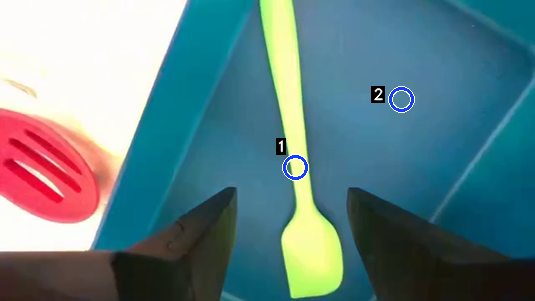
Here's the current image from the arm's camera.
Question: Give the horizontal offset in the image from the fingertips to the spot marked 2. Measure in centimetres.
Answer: right: 6.8

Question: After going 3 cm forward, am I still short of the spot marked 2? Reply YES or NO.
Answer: YES

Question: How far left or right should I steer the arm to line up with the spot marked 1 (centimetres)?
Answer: right: 0.6

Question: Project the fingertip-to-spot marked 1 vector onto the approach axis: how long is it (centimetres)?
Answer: 5.7

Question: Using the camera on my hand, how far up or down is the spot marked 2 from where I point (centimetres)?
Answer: up: 2.9

